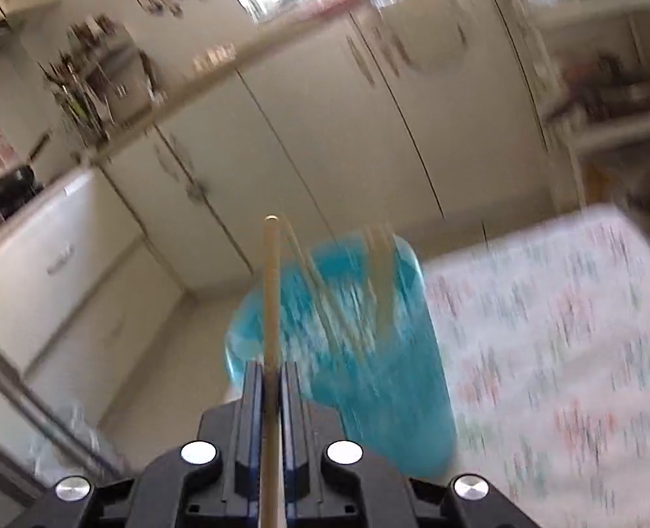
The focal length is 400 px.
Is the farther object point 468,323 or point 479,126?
point 479,126

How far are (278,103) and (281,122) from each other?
60mm

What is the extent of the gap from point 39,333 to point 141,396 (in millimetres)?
468

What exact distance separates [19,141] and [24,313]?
114.4 cm

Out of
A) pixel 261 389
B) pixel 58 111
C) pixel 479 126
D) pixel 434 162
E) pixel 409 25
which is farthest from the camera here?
pixel 58 111

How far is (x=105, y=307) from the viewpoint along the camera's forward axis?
1.284 m

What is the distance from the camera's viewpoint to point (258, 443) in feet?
0.267

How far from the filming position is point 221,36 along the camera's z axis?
1484 millimetres

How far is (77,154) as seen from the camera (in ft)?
5.648

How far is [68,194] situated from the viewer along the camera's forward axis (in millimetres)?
1195

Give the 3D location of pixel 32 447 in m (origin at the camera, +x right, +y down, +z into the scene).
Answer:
(-0.874, 0.565, 0.893)

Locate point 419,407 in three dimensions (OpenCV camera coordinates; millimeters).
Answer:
(58, 85, 228)

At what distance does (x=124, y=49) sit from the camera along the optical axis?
153.0 centimetres

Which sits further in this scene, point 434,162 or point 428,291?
point 434,162

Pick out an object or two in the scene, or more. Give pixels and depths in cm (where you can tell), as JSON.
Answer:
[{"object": "teal basket", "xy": [356, 354]}, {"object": "floral tablecloth", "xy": [599, 395], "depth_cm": 24.9}]

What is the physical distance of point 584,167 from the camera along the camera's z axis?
0.790 m

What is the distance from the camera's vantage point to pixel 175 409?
1.178m

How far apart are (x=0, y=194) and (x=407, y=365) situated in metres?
1.675
